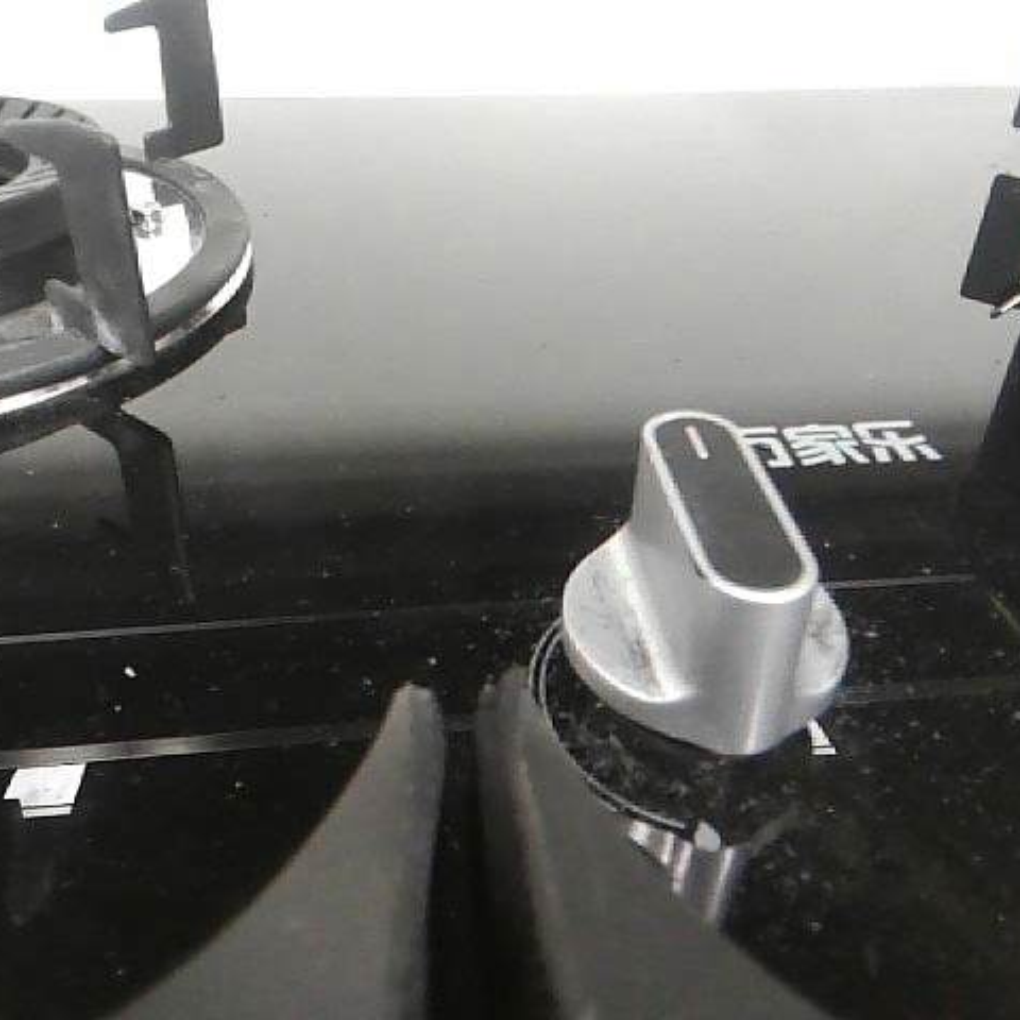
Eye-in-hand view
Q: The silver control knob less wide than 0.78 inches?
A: nope
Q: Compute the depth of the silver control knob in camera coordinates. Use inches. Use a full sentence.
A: From where the picture was taken, the silver control knob is about 5.5 inches away.
